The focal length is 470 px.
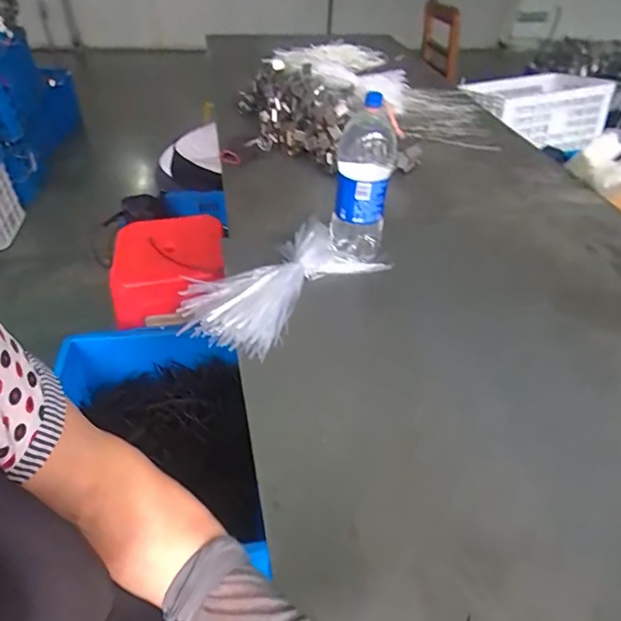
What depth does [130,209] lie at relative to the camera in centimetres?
187.2

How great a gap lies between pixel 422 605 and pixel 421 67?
260.7 centimetres

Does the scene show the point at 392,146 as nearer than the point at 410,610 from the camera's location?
No

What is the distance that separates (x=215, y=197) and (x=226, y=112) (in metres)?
0.357

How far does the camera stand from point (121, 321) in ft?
3.764

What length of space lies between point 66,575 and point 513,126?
183.8 cm

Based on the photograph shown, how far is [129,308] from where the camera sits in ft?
3.764

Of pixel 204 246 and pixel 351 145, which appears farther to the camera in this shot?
pixel 204 246

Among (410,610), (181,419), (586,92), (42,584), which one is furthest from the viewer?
(586,92)

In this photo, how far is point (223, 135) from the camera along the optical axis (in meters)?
1.467

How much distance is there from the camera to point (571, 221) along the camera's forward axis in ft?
3.401

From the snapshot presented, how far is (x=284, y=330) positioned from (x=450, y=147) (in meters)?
0.995

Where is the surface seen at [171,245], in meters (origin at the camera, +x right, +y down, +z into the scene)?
(-0.367, -0.173, 1.226)

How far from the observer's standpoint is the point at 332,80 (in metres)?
1.439

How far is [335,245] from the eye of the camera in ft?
3.187

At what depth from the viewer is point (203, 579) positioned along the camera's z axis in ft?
1.157

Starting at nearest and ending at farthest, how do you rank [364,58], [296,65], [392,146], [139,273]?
[392,146], [139,273], [296,65], [364,58]

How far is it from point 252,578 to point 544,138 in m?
1.906

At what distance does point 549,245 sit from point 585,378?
1.260 feet

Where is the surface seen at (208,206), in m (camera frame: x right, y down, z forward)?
(-0.426, -0.436, 1.942)

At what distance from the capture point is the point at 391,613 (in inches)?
21.08

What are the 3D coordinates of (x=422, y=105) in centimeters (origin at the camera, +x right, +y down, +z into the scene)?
(38.5, -70.3, 159.3)

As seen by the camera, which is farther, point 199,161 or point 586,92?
point 199,161
